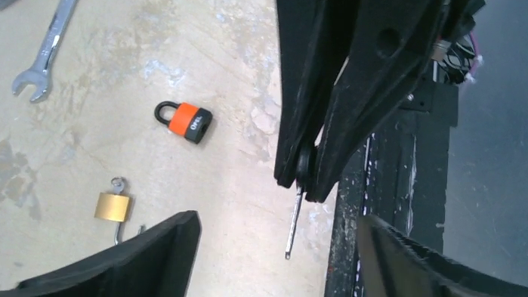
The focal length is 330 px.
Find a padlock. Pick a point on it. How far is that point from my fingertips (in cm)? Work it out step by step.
Where the fingertips would meet: pixel (276, 220), depth ≈ 14.8 cm
Padlock: pixel (189, 122), depth ≈ 41.8 cm
Forward = object depth - fingertip depth = 41.8 - 14.8 = 27.0 cm
Right of the fingertips ≈ -12.7 cm
Down from the fingertips ≈ -8.2 cm
Straight-line distance = √(forward² + right² + down²) = √(27.0² + (-12.7)² + (-8.2)²) = 30.9 cm
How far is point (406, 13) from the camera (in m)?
0.095
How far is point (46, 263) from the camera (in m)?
0.386
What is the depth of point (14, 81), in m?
0.423
